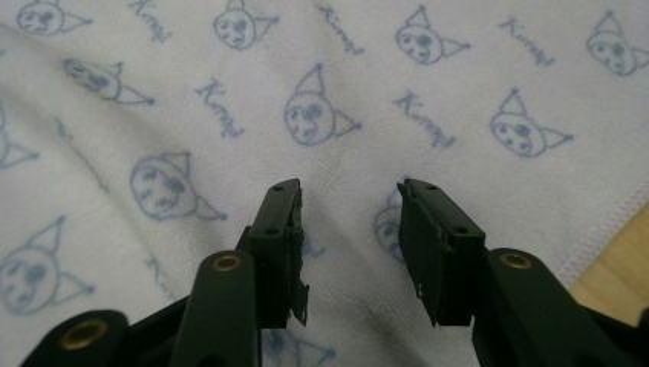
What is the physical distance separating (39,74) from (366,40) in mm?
148

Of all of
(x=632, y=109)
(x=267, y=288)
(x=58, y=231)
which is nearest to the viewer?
(x=267, y=288)

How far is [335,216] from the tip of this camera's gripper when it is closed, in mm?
18

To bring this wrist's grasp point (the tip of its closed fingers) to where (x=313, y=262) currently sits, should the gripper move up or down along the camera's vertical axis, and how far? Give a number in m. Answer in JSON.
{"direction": "down", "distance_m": 0.022}

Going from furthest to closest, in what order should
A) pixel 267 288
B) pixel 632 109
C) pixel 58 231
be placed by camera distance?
pixel 632 109
pixel 58 231
pixel 267 288

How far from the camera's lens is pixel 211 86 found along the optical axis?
6.04 inches

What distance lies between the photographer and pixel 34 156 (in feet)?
0.430

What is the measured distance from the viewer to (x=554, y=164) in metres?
0.147

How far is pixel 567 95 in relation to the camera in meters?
0.157

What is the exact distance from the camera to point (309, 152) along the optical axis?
140 millimetres

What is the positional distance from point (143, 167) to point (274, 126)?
0.180ft

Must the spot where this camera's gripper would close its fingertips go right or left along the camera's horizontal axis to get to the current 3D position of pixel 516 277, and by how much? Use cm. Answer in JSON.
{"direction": "right", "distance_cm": 3.0}

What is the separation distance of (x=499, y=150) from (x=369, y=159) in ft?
0.192

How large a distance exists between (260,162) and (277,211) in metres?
0.057

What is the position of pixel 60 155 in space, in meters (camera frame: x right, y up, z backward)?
(-0.106, 0.011, -0.133)

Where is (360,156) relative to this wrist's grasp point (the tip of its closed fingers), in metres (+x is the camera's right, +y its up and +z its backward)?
(0.007, 0.018, -0.028)

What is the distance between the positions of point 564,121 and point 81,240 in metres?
0.208

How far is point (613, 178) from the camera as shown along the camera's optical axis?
0.145 metres

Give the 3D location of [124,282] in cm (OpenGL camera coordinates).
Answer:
(-6.9, -3.4, -11.5)

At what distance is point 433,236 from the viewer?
3.17 inches

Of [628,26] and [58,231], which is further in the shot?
[628,26]

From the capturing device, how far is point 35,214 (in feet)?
0.404

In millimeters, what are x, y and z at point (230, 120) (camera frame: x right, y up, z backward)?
(-41, 28, -147)

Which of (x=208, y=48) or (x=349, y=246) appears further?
(x=208, y=48)

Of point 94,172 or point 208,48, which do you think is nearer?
point 94,172

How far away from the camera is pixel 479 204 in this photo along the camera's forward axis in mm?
133

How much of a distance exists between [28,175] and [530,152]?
209 millimetres
